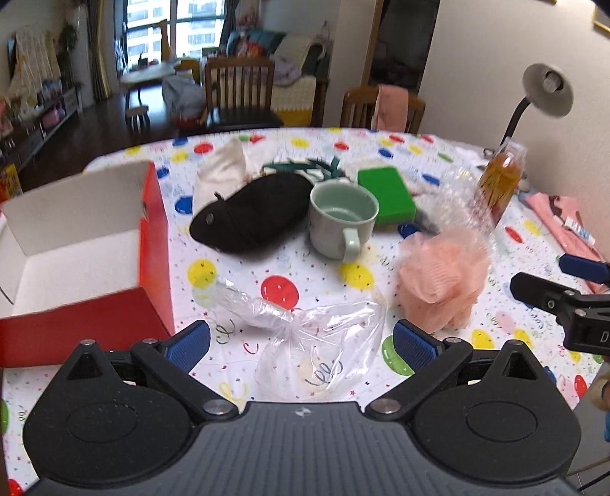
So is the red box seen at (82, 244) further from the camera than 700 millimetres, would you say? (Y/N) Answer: N.
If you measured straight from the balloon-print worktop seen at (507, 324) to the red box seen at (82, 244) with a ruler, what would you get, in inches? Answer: About 25.1 inches.
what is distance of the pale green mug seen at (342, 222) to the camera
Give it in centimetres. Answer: About 31.4 centimetres.
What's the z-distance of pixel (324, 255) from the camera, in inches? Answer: About 14.5 inches.
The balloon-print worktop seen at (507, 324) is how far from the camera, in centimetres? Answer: About 32.4 centimetres.
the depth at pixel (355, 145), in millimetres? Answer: About 639 millimetres.
